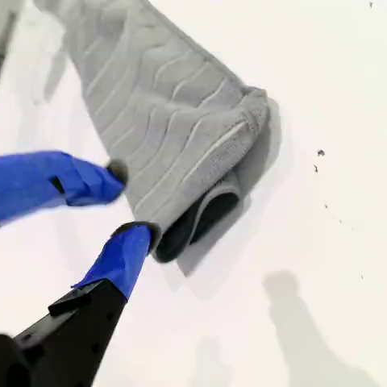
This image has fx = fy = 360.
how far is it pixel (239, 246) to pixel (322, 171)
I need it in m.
0.067
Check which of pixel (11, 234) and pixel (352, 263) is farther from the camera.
pixel (11, 234)
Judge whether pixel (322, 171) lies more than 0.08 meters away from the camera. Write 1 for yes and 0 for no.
1
